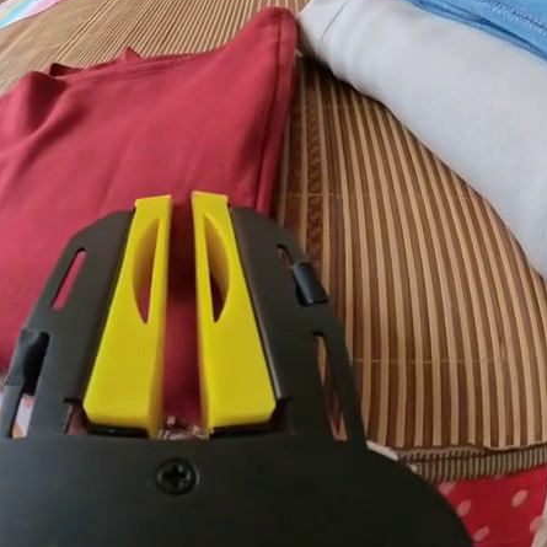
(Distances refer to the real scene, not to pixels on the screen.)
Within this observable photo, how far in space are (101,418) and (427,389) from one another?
0.16 meters

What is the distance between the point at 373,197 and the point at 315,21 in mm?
178

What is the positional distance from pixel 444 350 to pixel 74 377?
179mm

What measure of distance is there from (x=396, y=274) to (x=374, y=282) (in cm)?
1.4

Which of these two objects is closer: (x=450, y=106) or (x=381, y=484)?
(x=381, y=484)

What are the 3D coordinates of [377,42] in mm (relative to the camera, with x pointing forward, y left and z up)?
(215, -87, 161)

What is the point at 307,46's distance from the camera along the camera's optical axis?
286 millimetres

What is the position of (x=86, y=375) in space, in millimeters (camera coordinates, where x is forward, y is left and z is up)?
(62, 36, -22)

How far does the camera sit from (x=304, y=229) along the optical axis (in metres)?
0.22

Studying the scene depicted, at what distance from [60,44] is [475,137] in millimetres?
710

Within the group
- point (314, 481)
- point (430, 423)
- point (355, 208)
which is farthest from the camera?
point (355, 208)

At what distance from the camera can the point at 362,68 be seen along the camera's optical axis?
0.790ft

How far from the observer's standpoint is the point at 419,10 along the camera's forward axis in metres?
0.21

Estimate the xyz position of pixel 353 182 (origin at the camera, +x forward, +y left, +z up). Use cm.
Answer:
(23.9, -5.8, 6.2)

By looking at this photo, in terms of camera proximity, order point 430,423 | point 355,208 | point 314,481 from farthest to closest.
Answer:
point 355,208 > point 430,423 > point 314,481

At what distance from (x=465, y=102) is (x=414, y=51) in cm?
5.4

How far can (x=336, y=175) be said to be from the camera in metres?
0.24

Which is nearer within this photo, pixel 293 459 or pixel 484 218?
pixel 293 459

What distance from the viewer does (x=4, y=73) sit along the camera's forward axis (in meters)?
0.48

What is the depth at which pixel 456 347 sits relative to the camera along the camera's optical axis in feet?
0.59

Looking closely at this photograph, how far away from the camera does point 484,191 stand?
190mm

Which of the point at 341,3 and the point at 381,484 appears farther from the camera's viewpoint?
the point at 341,3

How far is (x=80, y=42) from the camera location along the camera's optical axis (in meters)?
0.46
